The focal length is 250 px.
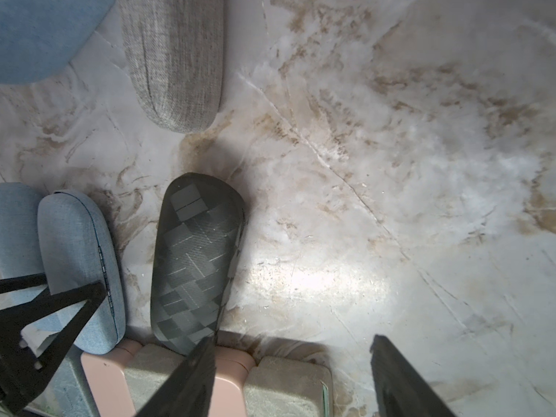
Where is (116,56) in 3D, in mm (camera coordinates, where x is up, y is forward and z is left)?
(110, 201, 124)

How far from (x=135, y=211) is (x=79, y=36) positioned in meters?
0.131

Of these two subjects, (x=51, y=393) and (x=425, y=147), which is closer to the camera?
(x=425, y=147)

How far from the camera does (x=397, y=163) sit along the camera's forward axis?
15.0cm

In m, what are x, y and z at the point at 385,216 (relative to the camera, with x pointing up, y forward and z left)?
(-0.005, 0.161, -0.073)

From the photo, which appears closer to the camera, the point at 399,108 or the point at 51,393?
the point at 399,108

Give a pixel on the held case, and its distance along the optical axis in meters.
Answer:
(78, 266), 0.228 meters

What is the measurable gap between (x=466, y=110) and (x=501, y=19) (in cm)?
4.1

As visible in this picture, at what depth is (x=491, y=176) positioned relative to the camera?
5.30 inches

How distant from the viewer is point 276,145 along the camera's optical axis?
0.575ft

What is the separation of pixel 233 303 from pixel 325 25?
0.693 feet

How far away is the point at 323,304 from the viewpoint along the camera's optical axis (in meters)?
0.196

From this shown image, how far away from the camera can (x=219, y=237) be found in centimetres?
17.3

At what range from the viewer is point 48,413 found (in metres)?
0.424

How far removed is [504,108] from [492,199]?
4.7 centimetres

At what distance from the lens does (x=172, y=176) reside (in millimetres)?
214

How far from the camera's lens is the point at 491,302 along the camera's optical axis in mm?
152

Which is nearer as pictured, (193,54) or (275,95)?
(193,54)
